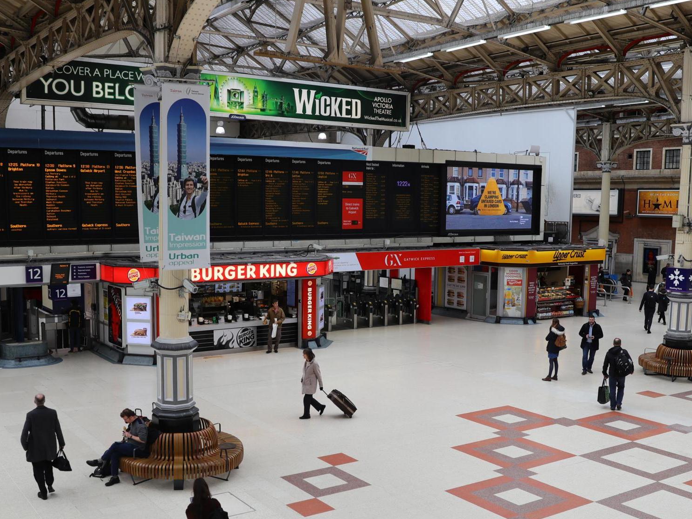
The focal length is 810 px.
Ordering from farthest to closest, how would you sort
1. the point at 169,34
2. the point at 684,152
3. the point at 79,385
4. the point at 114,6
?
the point at 684,152 → the point at 79,385 → the point at 114,6 → the point at 169,34

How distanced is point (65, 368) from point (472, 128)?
19.6 m

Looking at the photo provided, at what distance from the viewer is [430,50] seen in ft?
67.0

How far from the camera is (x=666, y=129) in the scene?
35708 mm

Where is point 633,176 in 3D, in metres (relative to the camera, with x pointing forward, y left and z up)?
(41.75, -14.78, 4.23)

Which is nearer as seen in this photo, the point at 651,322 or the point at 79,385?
the point at 79,385

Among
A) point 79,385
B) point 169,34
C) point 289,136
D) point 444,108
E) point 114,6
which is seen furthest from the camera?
point 289,136

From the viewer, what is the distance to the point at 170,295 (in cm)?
1125

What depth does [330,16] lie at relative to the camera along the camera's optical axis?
8.77 meters

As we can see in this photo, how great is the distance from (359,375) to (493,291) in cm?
971

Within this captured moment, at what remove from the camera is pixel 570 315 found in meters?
27.6

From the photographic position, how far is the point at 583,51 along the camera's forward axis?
2328 cm

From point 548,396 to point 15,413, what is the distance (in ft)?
33.4

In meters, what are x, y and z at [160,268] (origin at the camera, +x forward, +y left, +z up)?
(11.16, 2.55, -0.13)

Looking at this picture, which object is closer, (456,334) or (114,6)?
(114,6)

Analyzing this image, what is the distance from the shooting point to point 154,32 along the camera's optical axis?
1162 cm

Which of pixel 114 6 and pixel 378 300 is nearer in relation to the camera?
pixel 114 6

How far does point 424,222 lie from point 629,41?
7.99 metres

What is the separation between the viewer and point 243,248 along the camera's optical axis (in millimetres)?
22121

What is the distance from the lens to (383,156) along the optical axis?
24.8 m

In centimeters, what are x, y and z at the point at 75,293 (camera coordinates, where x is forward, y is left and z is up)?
(2157, 722, -92)

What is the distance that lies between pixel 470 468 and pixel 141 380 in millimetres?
8328

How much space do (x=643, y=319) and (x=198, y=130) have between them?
810 inches
